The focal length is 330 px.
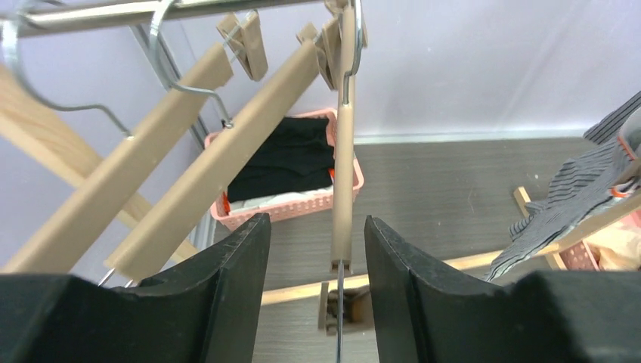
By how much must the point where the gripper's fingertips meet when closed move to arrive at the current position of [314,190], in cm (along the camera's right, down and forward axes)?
(-0.8, -0.4, 50.7)

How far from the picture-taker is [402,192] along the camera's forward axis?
0.718 m

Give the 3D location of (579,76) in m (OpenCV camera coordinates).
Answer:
(0.533, -0.220, 0.664)

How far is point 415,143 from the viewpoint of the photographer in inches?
30.91

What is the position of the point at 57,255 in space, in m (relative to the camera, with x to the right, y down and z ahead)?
(-0.132, 0.036, 0.161)

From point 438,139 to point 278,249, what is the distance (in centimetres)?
45.9

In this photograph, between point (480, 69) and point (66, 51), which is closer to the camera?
point (66, 51)

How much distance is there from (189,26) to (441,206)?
59.6cm

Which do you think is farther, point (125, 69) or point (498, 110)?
point (498, 110)

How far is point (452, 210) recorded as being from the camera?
2.272 ft

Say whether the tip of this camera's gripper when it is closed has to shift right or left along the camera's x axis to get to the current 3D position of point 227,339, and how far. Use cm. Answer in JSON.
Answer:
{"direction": "left", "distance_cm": 2.1}

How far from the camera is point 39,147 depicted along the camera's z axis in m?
0.170

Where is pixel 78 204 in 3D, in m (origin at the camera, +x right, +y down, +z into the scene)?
(-0.126, 0.011, 0.169)

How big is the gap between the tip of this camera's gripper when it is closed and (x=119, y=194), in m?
0.123

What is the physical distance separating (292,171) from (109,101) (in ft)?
1.107

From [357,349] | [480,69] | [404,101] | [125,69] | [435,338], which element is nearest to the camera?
[435,338]

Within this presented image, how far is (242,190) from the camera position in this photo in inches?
26.34

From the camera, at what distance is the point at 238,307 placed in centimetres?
9.3

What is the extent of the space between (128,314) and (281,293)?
56.8 cm

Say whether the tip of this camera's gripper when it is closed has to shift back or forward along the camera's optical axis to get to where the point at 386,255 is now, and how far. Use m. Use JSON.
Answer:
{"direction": "back", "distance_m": 0.051}

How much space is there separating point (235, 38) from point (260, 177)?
1.415 ft

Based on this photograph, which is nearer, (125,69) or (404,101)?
(125,69)

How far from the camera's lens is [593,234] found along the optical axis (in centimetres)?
54.3

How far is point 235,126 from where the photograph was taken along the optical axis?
0.648ft

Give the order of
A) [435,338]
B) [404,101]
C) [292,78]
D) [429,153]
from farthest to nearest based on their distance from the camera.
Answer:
1. [429,153]
2. [404,101]
3. [292,78]
4. [435,338]

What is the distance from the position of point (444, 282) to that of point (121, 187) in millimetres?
188

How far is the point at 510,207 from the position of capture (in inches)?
27.27
